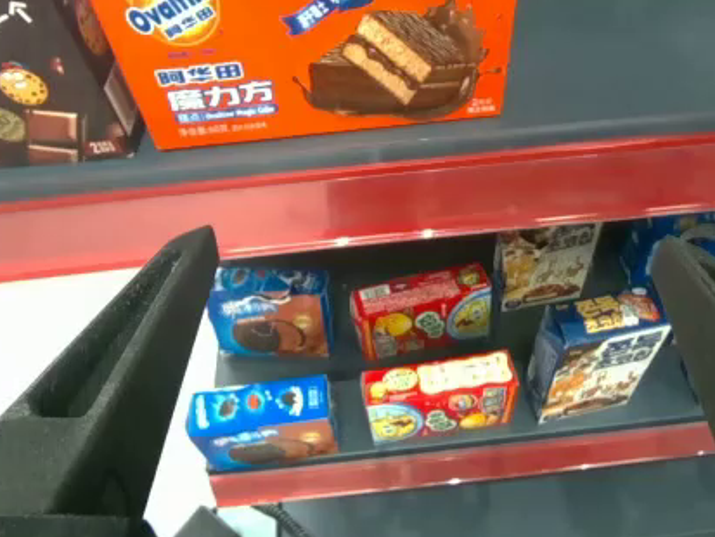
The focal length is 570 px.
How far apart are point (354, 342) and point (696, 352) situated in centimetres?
50.4

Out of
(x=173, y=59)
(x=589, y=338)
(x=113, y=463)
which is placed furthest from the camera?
(x=589, y=338)

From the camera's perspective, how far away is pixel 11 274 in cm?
26.3

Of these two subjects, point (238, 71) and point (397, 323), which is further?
point (397, 323)

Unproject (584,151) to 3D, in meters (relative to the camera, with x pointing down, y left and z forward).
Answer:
(-0.051, -0.099, 0.243)

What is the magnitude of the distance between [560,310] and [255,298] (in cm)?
28.4

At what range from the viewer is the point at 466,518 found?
0.84 metres

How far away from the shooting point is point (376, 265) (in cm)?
59.4

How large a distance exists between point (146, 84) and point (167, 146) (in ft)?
0.10

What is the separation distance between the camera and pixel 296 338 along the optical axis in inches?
23.13

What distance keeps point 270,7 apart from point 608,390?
45.4 cm

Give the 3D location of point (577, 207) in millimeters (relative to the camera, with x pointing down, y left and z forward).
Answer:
(-28, -102, 256)

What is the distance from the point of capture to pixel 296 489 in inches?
21.77

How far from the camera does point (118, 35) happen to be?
0.22m

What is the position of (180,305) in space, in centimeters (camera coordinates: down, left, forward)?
(0.7, 3.3, 10.9)

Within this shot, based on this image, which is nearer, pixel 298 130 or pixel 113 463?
pixel 113 463

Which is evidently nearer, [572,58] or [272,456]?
[572,58]

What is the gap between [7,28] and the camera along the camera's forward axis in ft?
0.69

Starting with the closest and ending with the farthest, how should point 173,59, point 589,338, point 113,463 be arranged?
point 113,463, point 173,59, point 589,338

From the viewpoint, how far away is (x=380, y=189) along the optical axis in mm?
248

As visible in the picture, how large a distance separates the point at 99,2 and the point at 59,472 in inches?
7.40

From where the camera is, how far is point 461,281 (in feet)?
1.80
